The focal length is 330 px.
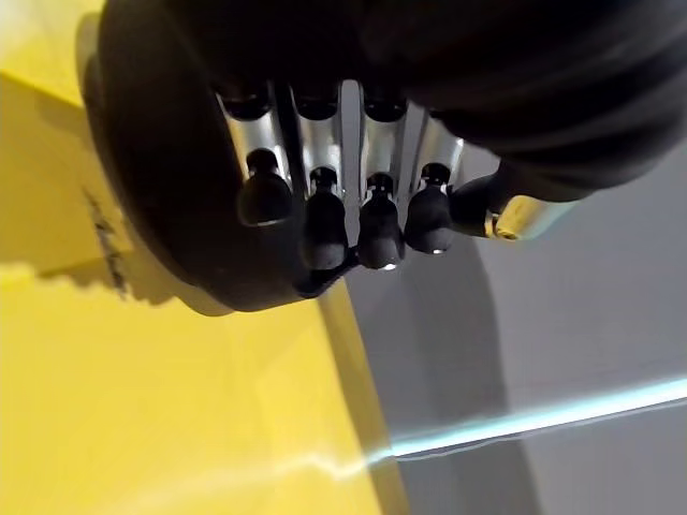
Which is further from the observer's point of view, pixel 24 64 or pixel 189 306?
pixel 189 306

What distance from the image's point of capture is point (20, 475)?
6.3 cm

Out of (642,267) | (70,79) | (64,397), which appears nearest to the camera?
(64,397)

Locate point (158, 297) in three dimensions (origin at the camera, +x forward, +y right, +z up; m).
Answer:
(0.112, -0.063, -0.007)

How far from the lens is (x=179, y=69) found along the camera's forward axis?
10.8 cm

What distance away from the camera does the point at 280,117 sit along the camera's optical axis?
0.084m

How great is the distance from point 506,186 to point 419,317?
0.703 m

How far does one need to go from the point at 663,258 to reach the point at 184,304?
91.9 centimetres

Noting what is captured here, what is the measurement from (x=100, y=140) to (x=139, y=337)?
65mm

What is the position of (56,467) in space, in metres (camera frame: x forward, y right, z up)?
(0.069, -0.061, -0.039)

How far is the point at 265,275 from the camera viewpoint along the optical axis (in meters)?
0.137

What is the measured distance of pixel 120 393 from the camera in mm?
89

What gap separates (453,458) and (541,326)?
0.361 meters

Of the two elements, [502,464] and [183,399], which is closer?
[183,399]

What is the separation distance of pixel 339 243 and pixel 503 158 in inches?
1.78

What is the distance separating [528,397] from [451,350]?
7.71 inches

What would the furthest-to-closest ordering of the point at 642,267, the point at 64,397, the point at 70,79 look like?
the point at 642,267 → the point at 70,79 → the point at 64,397

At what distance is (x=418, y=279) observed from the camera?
29.81 inches

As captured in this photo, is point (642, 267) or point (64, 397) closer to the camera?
point (64, 397)

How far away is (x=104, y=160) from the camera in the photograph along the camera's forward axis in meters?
0.108

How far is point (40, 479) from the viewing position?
0.065 meters

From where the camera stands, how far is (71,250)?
0.089 m

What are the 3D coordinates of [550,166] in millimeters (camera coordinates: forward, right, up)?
(62, 37, 21)
